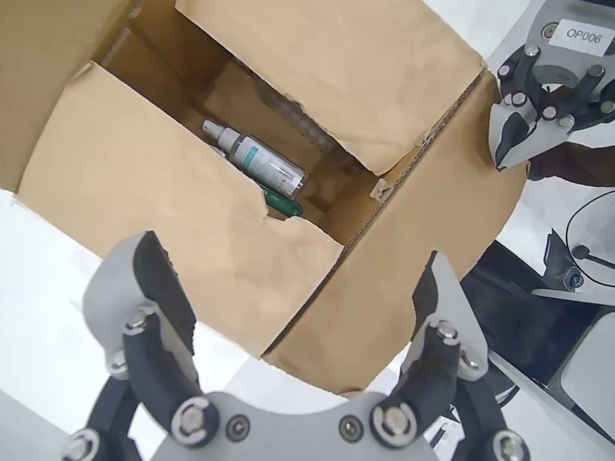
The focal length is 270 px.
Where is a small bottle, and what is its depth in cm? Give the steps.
Location: (251, 155)
Edge pixels: (203, 123), (301, 188)
Size in the image = sqrt((301 - 203)^2 + (188 - 123)^2) = 118 px
Actual size ≈ 14.1 cm
Distance = focal length * actual size / size in the image = 270 * 14.1 / 118 = 32.3 cm
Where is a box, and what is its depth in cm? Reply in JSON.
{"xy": [343, 73], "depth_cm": 21.0}
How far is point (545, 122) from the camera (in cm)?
17.5
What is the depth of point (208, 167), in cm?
18.9
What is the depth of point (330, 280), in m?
0.221
